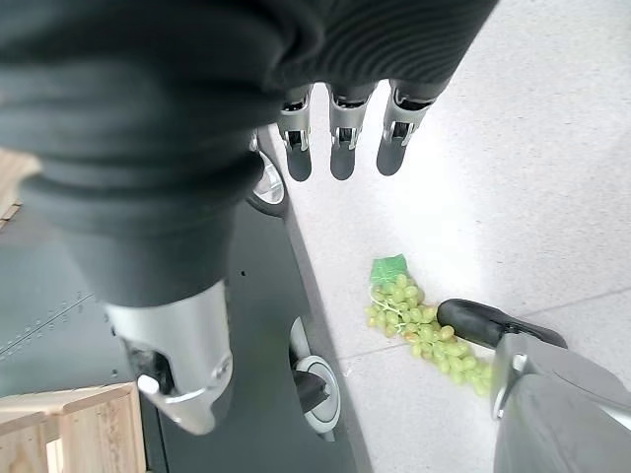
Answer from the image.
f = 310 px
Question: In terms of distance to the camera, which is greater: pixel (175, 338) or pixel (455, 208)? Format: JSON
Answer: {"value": "pixel (455, 208)"}

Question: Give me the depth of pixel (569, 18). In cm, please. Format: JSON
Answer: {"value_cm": 48.9}

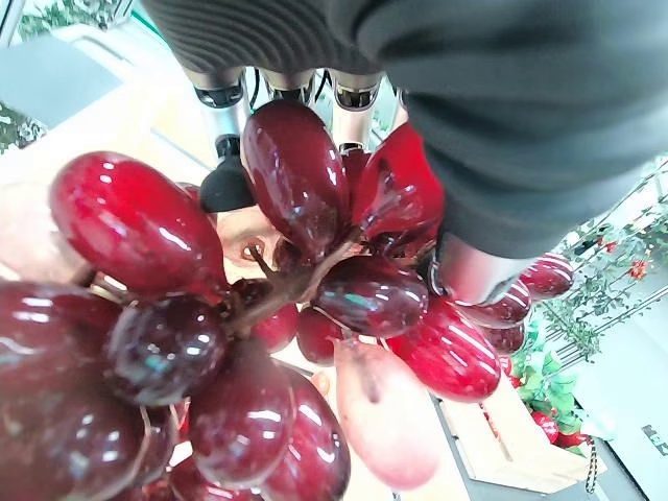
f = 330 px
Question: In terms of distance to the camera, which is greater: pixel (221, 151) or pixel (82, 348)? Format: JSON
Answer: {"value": "pixel (221, 151)"}

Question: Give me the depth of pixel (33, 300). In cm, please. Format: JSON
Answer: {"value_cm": 7.0}

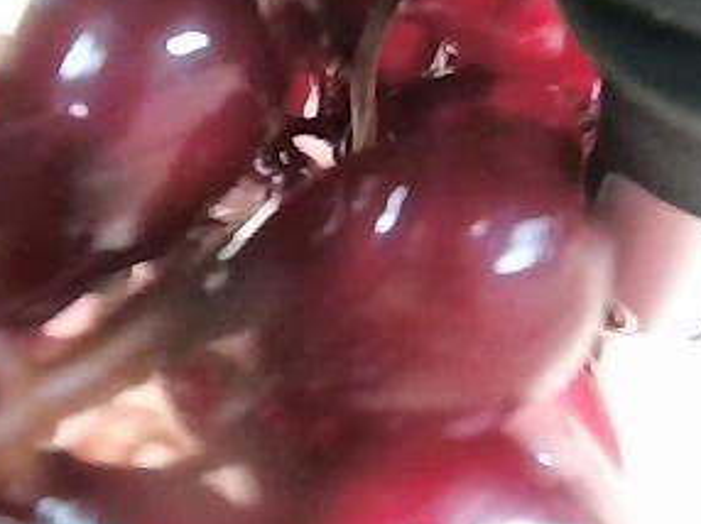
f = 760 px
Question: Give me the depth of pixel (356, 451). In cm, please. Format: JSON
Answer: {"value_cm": 7.9}

